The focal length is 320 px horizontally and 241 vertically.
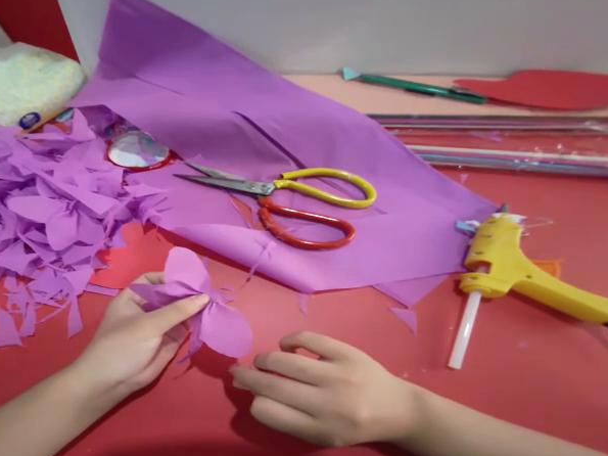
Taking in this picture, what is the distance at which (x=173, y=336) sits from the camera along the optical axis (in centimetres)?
20.7

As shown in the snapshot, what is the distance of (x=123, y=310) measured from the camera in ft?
0.61

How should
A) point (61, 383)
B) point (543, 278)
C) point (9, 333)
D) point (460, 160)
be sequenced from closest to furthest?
1. point (61, 383)
2. point (9, 333)
3. point (543, 278)
4. point (460, 160)

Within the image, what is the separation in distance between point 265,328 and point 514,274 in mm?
204

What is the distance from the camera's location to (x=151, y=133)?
33.9 centimetres

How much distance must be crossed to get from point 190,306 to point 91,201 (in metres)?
0.17

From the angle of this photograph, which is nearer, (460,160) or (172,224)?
(172,224)

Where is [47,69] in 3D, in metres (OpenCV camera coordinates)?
(-0.288, -0.240, 0.356)

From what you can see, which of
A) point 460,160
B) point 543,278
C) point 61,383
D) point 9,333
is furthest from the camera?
point 460,160

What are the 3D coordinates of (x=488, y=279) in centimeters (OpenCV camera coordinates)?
(14.1, 5.9, 30.7)

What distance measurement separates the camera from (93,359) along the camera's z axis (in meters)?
0.15

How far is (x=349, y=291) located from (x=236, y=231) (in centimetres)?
12.0

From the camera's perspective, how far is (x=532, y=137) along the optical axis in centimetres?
42.9

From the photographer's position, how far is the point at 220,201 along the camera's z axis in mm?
333

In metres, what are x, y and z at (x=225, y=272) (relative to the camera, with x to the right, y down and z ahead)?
(-0.068, 0.051, 0.279)

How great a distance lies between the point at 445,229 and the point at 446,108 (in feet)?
0.55

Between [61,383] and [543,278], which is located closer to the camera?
[61,383]

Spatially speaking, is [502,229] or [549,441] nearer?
[549,441]

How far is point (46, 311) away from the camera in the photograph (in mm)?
214

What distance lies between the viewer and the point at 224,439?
0.19 meters

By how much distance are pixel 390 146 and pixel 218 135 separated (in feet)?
0.56

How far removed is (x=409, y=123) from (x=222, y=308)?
12.67 inches

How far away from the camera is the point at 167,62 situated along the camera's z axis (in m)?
0.40
